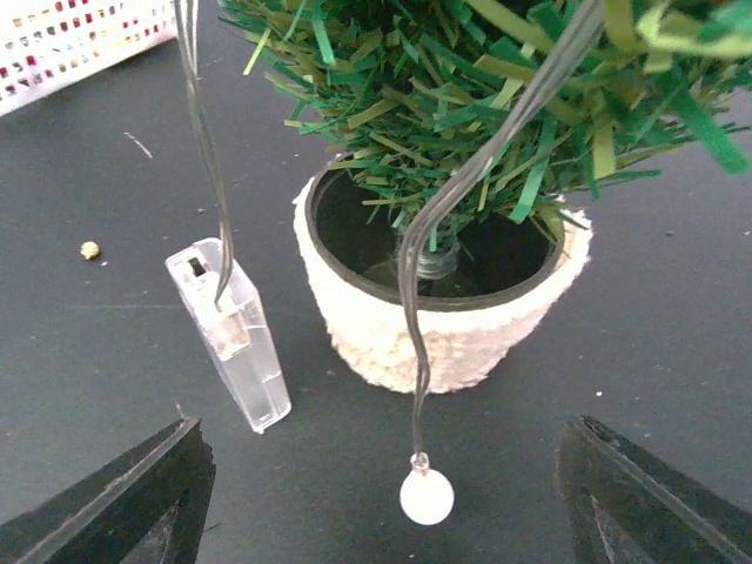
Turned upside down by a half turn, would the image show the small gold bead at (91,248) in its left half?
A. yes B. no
B.
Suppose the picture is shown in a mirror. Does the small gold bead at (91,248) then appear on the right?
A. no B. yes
B.
